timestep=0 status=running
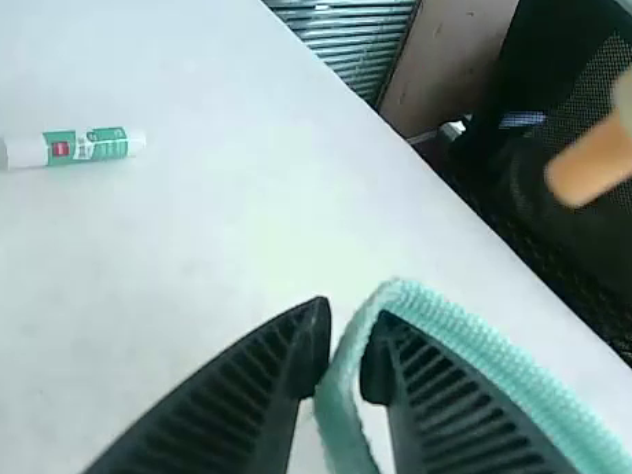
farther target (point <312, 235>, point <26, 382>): Point <312, 235>
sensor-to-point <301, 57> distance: 38.8 cm
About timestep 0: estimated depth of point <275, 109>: 35.7 cm
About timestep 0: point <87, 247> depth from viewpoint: 27.9 cm
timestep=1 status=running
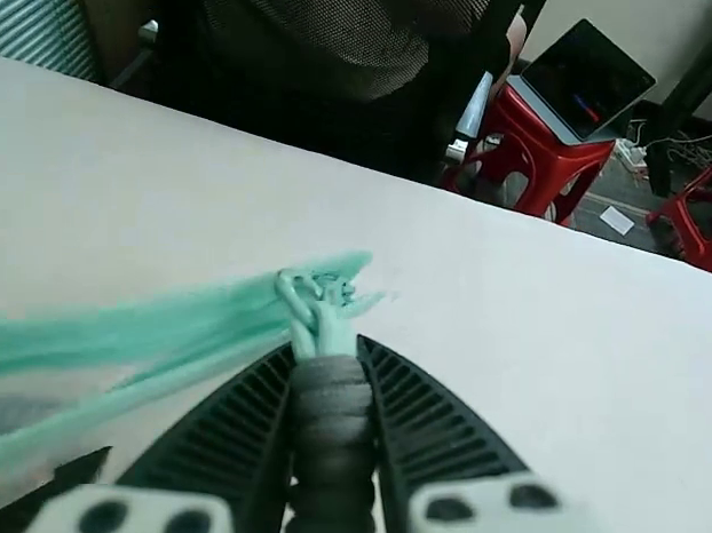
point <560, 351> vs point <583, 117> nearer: Point <560, 351>
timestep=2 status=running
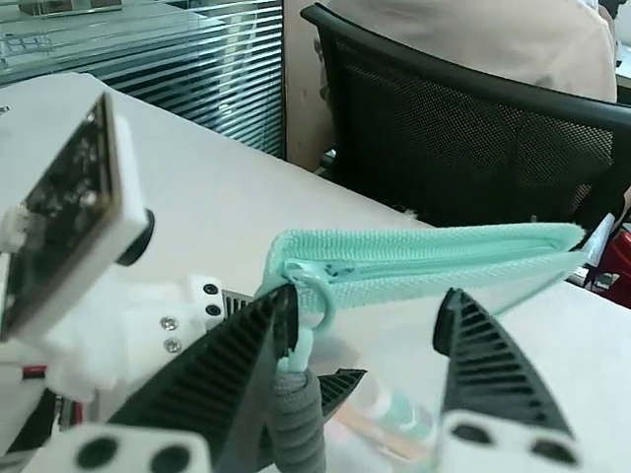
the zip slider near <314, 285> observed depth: 14.6 cm
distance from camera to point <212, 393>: 8.9 cm
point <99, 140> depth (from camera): 10.0 cm
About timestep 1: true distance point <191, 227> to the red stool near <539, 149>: 116.8 cm
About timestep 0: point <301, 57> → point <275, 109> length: 5.3 cm
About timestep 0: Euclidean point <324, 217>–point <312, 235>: 1.4 cm
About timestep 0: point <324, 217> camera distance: 33.0 cm
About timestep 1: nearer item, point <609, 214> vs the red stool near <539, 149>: The red stool near <539, 149>
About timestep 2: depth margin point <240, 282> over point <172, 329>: 27.0 cm
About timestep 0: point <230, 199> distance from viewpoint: 31.5 cm
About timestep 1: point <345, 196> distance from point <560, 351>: 24.5 cm
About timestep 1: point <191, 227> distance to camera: 43.6 cm
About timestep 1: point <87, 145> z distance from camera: 46.2 cm
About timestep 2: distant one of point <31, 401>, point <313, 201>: Point <313, 201>
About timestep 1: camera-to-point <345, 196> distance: 50.4 cm
